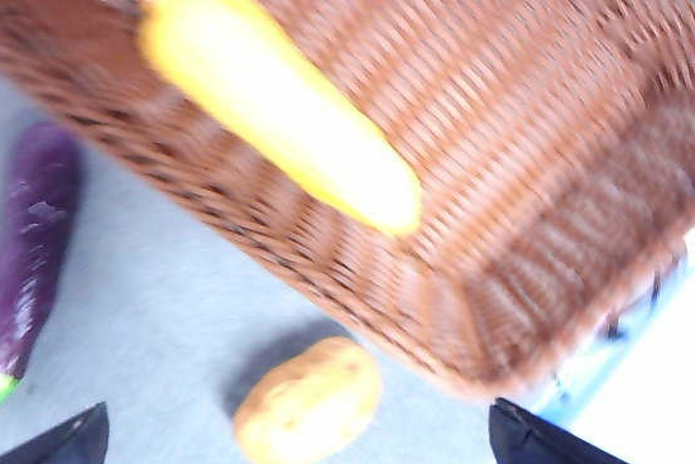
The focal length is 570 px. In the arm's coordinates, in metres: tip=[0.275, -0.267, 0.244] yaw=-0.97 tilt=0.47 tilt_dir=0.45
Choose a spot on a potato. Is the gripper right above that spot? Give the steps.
Potato: pixel (311, 405)
Going straight down, the gripper lands at: (274, 386)
Gap right in the picture: about 0.021 m
Gap up in the picture: about -0.012 m
Picture right, in the arm's axes = (cos(yaw), sin(yaw)) = (cos(-0.97), sin(-0.97)) = (0.565, -0.825)
Picture up, in the arm's axes = (-sin(yaw), cos(yaw)) = (0.825, 0.565)
Move = gap right * picture right + gap up * picture up = 0.021 * (0.565, -0.825) + (-0.012) * (0.825, 0.565) = (0.002, -0.024) m
New position = tip + move = (0.275, -0.267) + (0.002, -0.024) = (0.277, -0.291) m
Distance to move = sqrt(0.002^2 + (-0.024)^2) = 0.024 m
Lined up (within 0.02 m)? 0.024 >= 0.02, so no
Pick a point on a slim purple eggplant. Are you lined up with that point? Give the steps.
Slim purple eggplant: pixel (42, 192)
Going straight down, the gripper lands at: (274, 386)
Gap right in the picture: about -0.131 m
Gap up in the picture: about 0.109 m
Picture right, in the arm's axes = (cos(yaw), sin(yaw)) = (cos(-0.97), sin(-0.97)) = (0.565, -0.825)
Picture up, in the arm's axes = (-sin(yaw), cos(yaw)) = (0.825, 0.565)
Move = gap right * picture right + gap up * picture up = -0.131 * (0.565, -0.825) + 0.109 * (0.825, 0.565) = (0.016, 0.170) m
New position = tip + move = (0.275, -0.267) + (0.016, 0.170) = (0.291, -0.097) m
Distance to move = sqrt(0.016^2 + 0.170^2) = 0.171 m
Lined up (within 0.02 m)? 0.171 >= 0.02, so no
